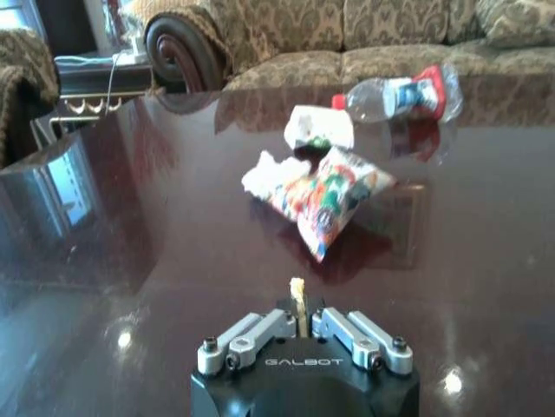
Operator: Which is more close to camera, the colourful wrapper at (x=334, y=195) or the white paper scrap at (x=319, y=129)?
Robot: colourful wrapper
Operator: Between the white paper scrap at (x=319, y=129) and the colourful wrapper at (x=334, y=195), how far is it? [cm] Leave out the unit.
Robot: 18.9
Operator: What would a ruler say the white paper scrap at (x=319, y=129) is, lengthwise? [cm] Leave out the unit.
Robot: 10.7
